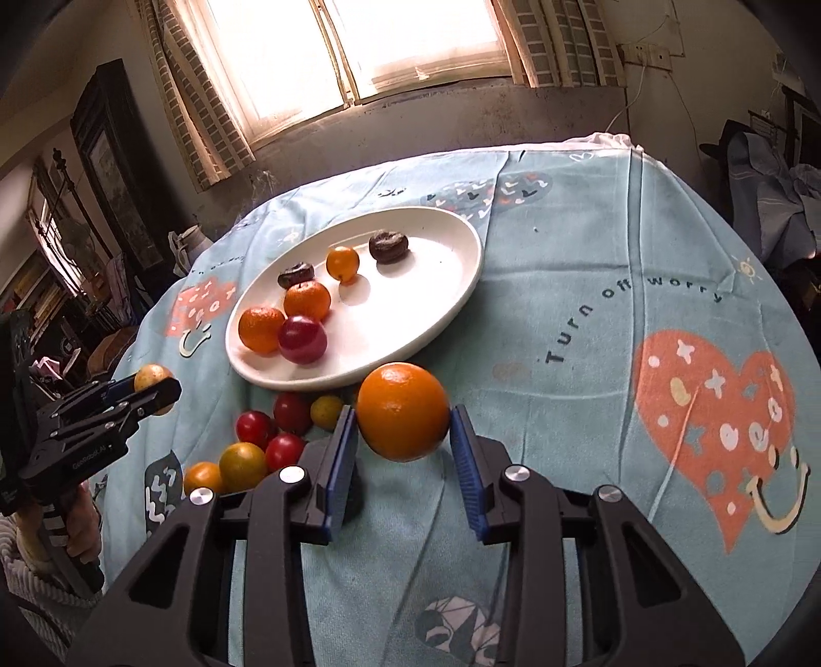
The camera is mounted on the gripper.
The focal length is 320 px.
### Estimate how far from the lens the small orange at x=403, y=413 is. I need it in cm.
Approx. 11.1 cm.

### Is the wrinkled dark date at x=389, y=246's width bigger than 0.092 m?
Nope.

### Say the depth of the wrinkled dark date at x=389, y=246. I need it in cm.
Approx. 31.2 cm.

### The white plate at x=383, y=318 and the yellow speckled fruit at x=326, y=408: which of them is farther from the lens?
The white plate.

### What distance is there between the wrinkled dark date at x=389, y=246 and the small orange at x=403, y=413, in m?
Approx. 0.234 m.

